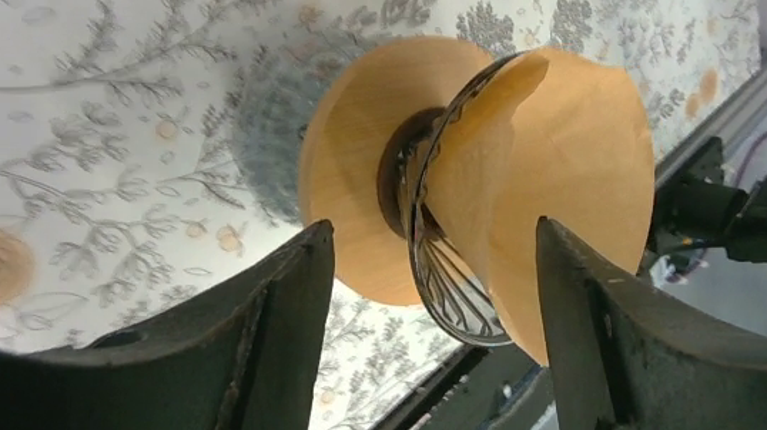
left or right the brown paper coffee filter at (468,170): right
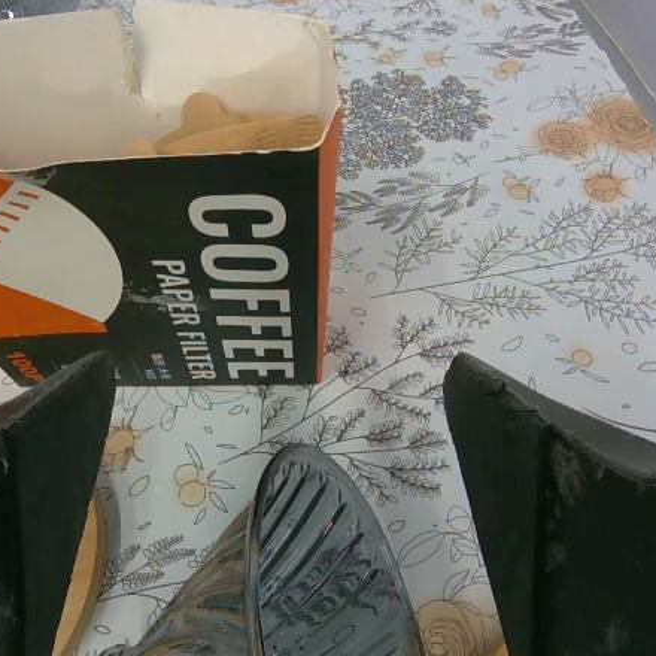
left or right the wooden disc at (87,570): left
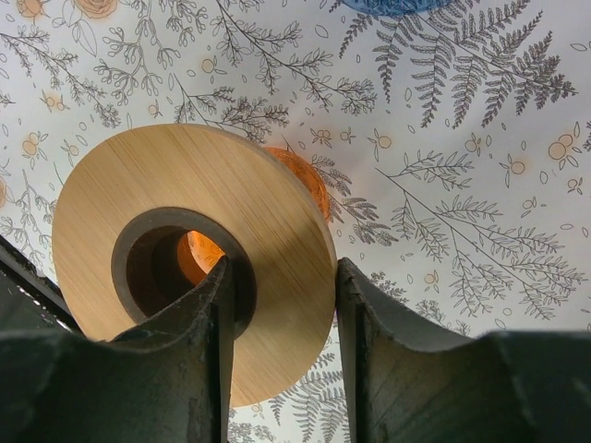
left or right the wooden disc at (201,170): left
